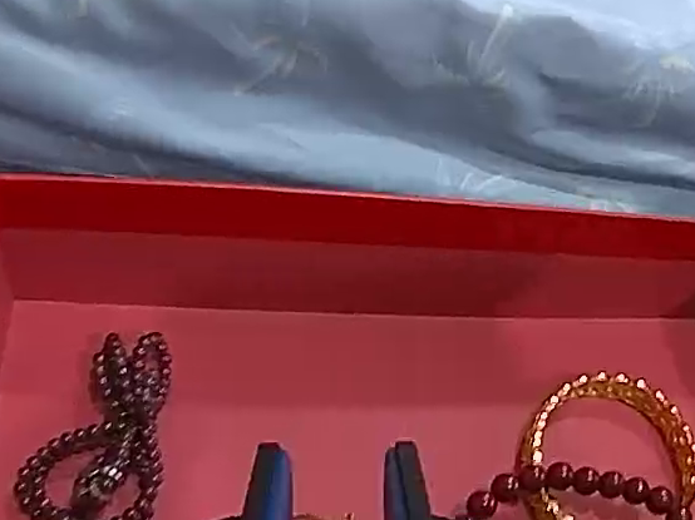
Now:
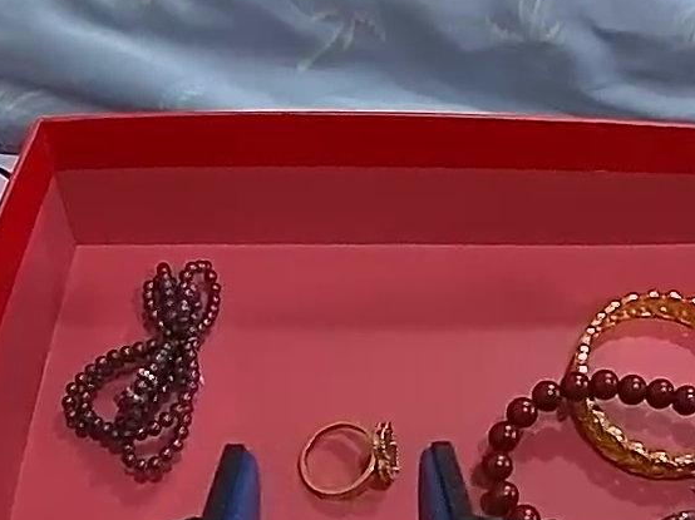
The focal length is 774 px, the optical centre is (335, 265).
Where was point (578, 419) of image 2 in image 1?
[533, 508]
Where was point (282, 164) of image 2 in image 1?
[244, 235]
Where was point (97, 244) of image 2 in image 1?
[34, 301]
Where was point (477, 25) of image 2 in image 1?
[423, 64]
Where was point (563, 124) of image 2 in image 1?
[525, 210]
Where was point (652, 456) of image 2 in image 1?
out of view
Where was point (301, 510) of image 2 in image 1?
out of view
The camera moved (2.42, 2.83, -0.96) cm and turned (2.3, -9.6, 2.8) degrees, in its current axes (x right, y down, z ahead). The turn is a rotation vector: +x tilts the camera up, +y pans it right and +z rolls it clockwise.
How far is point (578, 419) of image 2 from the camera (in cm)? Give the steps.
Match in image 1: (533, 508)
Lens distortion: too large to triangulate
Depth by eye ≈ 19.1 cm
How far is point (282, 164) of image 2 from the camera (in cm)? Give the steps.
Match in image 1: (244, 235)
Lens distortion: small
Without the rotation = (244, 235) rotated by (-2.3, 9.6, -2.8) degrees = (374, 268)
Shift in y = 268 - 164 = 104 px
Pixels from centre = 268 - 265 = 3 px
Depth = (focal length × move down - pixels from centre × move ahead) / shift = (774 × 2.83 - 3 × (-0.96)) / 104 = (2190.42 - (-2.88)) / 104 = 2193.3 / 104 = 21.1 cm
